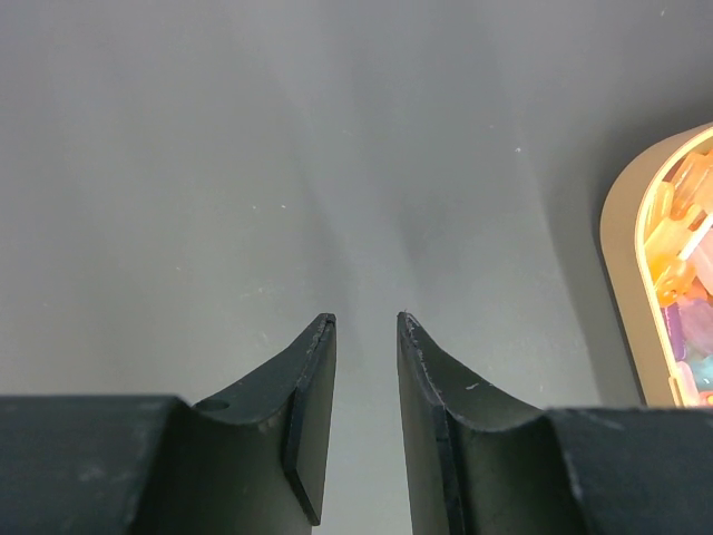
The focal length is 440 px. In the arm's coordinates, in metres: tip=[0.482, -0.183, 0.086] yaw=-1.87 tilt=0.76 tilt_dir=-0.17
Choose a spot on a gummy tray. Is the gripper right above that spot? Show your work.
Gummy tray: at (657, 216)
Where the gripper would land: (382, 293)
Error right in the image ≈ 0.108 m
Error up in the image ≈ 0.036 m
Image right, in the arm's axes = (cos(yaw), sin(yaw)) = (cos(-1.87), sin(-1.87)) = (-0.295, -0.956)
Image up, in the arm's axes = (-sin(yaw), cos(yaw)) = (0.956, -0.295)
Move = error right × image right + error up × image up = 0.108 × (-0.295, -0.956) + 0.036 × (0.956, -0.295) = (0.003, -0.114) m
New position = tip + move = (0.482, -0.183) + (0.003, -0.114) = (0.485, -0.297) m
Distance to move = √(0.003² + (-0.114)²) = 0.114 m
Lined up (within 0.02 m)? 0.114 ≥ 0.02, so no
